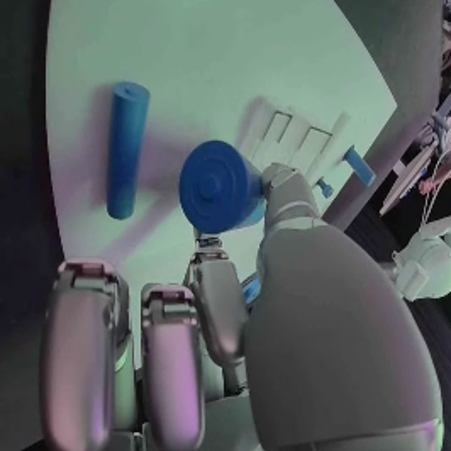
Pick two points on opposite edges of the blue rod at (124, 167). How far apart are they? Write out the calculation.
Actual size ≈ 5.0 cm
Edges: (120, 219), (131, 83)
Size in the image = √((131 - 120)² + (219 - 83)²) = 136 px
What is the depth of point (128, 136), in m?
0.07
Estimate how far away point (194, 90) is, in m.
0.10
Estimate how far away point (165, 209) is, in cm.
13.6
